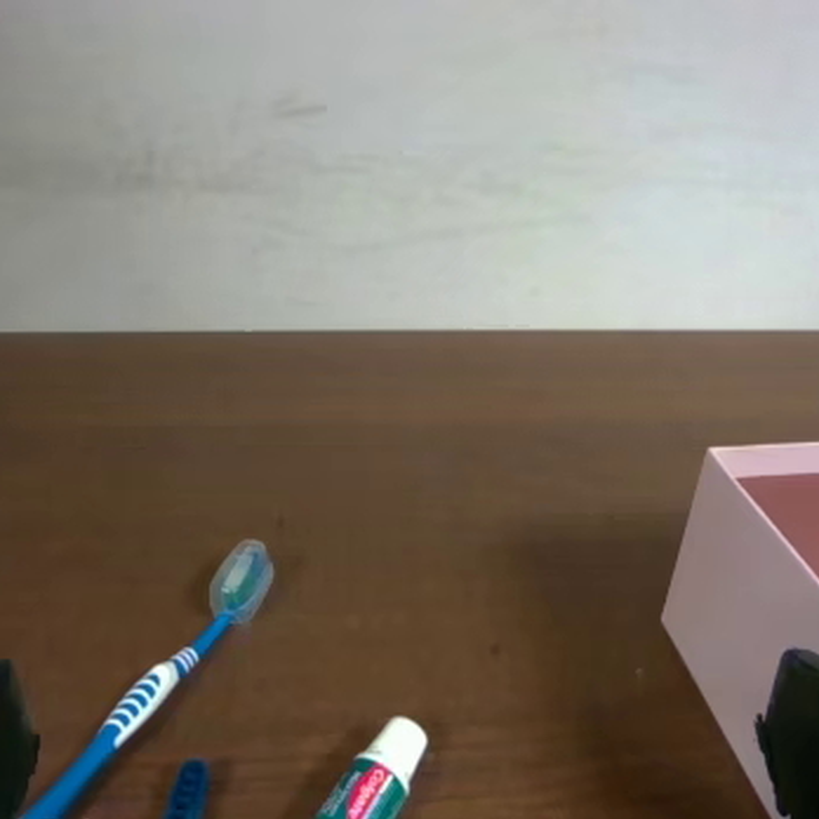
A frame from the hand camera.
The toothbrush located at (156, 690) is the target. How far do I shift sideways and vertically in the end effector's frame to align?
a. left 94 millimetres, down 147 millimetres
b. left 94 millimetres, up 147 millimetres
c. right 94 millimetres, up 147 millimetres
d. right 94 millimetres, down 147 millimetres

a

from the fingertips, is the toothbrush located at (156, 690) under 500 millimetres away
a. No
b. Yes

b

